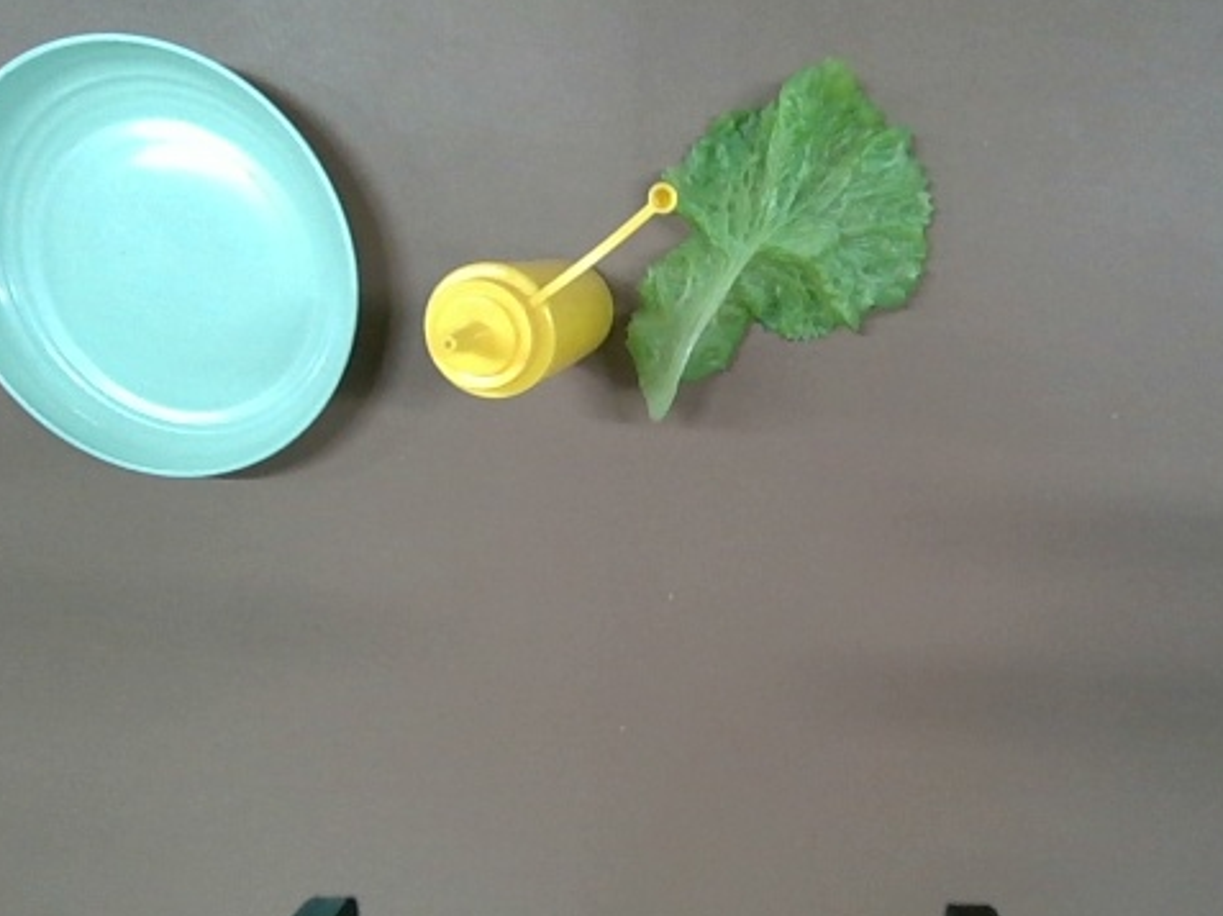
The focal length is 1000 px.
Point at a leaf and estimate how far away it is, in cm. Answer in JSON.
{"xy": [803, 188], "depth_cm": 44.9}
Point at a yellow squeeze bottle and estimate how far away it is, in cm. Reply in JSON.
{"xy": [506, 324], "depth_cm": 34.1}
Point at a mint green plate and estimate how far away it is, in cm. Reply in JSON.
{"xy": [147, 255], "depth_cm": 48.1}
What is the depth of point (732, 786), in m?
0.567
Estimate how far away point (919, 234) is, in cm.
46.5
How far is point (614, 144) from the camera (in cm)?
46.3
